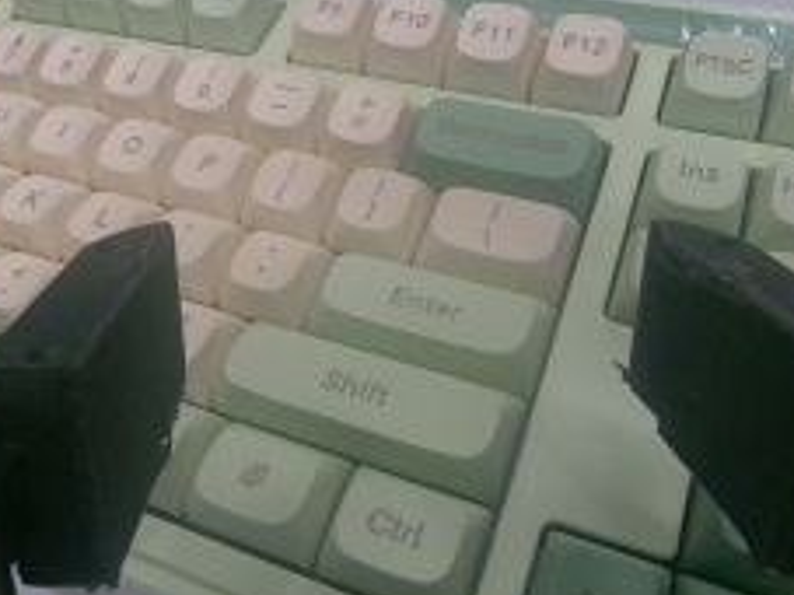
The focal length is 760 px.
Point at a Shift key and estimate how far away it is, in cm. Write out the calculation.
Location: (362, 386)
Endpoints: (227, 355), (511, 455)
Apparent size = sqrt((511 - 227)**2 + (455 - 355)**2) = 301 px
Real size ~ 4.9 cm
Depth = focal length * real size / apparent size = 760 * 4.9 / 301 = 12.4 cm
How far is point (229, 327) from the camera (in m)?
0.135
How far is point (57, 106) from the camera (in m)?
0.180
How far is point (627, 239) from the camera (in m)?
0.135
